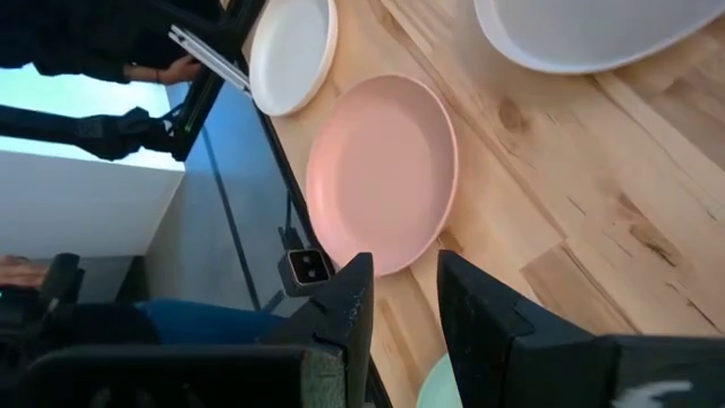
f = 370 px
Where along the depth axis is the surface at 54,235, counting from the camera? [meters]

Looks like 2.867 m.

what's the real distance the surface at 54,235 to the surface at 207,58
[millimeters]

It comes to 3233 mm.

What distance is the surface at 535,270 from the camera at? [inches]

10.8 in from the camera.

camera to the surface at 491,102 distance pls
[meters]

About 0.307 m.

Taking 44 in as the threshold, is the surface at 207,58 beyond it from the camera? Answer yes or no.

no

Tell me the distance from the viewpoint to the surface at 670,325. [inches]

I'd say 8.6 in.

